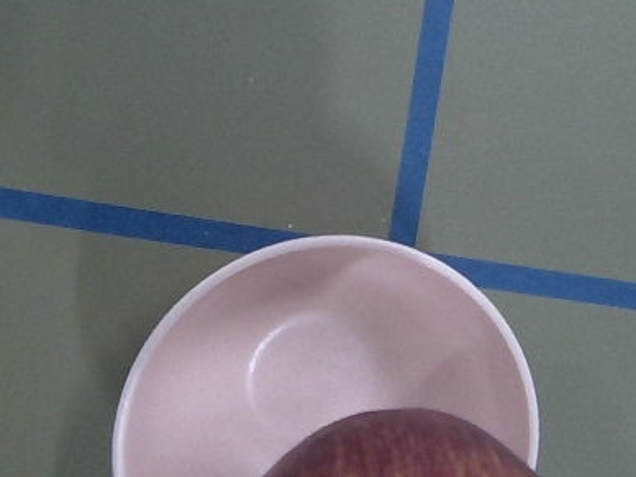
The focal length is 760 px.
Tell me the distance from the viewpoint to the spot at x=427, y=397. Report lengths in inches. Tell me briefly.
The range from the camera to the spot at x=427, y=397 is 10.1in.
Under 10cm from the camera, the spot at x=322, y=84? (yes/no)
No
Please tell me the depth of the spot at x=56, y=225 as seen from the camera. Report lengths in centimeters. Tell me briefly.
In camera coordinates, the spot at x=56, y=225 has a depth of 25.6cm.
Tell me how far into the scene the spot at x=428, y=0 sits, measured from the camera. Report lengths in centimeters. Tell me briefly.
Measured from the camera, the spot at x=428, y=0 is 25.7cm away.
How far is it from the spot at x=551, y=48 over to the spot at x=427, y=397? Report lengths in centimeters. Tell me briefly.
Measured point to point, the spot at x=551, y=48 and the spot at x=427, y=397 are 12.9cm apart.
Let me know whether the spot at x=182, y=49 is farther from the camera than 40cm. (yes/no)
No
